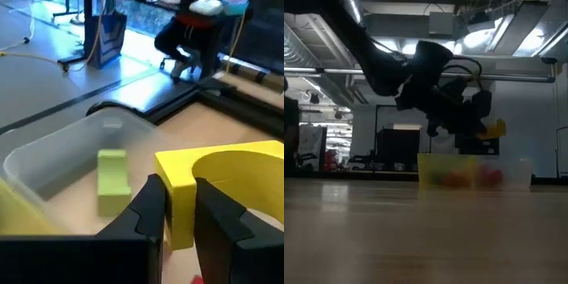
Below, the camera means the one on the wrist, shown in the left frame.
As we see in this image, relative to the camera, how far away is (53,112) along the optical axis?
6.372ft

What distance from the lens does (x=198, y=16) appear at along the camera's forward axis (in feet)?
5.205

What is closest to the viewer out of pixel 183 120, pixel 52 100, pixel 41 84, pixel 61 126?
pixel 183 120

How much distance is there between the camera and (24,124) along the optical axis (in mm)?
1784

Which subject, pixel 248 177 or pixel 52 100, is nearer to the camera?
pixel 248 177

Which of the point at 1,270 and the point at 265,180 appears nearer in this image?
the point at 1,270

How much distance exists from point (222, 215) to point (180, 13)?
71.57 inches

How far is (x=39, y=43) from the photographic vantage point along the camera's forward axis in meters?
3.016

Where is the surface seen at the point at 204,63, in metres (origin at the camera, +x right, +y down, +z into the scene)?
(0.512, -0.639, 2.076)

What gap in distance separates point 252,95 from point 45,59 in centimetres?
263.0

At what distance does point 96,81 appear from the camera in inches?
95.76

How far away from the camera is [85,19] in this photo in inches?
102.08

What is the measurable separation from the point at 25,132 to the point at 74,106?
468 mm

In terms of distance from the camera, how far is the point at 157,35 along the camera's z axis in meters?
2.469

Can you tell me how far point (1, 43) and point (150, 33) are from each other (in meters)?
1.736

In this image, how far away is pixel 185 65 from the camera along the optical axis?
256.7 cm

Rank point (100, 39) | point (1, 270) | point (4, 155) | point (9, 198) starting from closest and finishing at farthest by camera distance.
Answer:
point (1, 270) → point (9, 198) → point (4, 155) → point (100, 39)

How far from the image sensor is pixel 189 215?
9.1 cm

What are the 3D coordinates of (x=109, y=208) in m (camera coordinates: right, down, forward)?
(-0.029, 0.060, 0.230)

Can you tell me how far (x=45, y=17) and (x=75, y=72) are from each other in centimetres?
184.1

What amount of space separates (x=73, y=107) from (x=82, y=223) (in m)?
1.899

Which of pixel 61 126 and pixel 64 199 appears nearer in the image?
pixel 64 199

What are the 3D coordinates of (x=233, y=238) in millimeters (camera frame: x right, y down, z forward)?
(22, 23, 59)
